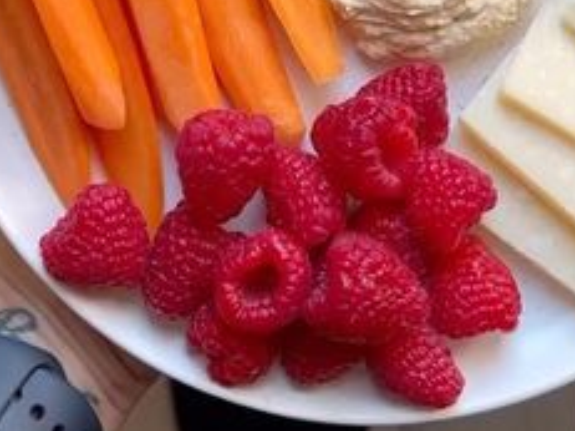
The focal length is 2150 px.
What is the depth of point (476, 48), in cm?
51.3
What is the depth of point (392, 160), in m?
0.480
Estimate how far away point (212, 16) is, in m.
0.510
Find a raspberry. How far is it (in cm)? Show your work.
Location: (364, 292)
Edge pixels: (314, 280), (426, 305)
Size in the image = sqrt((426 - 314)^2 + (305 - 280)^2) = 115 px
Real size ≈ 2.5 cm
Distance = focal length * real size / size in the image = 2150 * 2.5 / 115 = 46.7 cm
